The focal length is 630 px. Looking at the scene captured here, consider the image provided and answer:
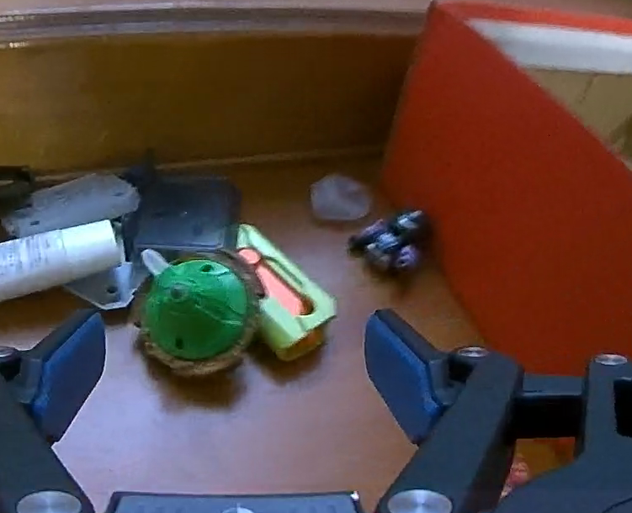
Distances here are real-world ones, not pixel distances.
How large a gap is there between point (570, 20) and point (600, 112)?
0.308ft

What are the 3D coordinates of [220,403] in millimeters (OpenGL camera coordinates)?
(-37, -61, -251)

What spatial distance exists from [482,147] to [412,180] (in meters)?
0.062

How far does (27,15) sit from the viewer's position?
0.261 m

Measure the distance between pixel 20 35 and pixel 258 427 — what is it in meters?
0.206

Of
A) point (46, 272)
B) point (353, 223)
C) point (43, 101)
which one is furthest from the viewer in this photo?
point (353, 223)

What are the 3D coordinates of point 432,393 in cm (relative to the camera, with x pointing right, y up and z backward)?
(1.9, -2.3, -10.1)

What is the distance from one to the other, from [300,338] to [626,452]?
0.646ft

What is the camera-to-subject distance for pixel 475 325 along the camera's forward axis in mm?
311

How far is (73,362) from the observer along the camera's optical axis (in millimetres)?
109

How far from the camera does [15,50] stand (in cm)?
25.9

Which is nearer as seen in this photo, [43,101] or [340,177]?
[43,101]

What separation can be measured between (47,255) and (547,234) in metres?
0.214

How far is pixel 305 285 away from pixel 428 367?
0.176m

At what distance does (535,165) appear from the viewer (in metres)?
0.261

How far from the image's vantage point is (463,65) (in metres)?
0.293

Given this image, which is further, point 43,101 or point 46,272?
point 43,101

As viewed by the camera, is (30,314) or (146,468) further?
(30,314)

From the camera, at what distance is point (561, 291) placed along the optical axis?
257 millimetres

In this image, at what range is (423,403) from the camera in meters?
0.103

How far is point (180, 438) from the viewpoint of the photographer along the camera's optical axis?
23.5 centimetres

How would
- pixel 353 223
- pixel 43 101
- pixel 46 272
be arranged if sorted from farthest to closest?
pixel 353 223 > pixel 43 101 > pixel 46 272

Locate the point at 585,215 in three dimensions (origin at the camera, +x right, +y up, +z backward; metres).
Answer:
(0.110, 0.014, -0.239)
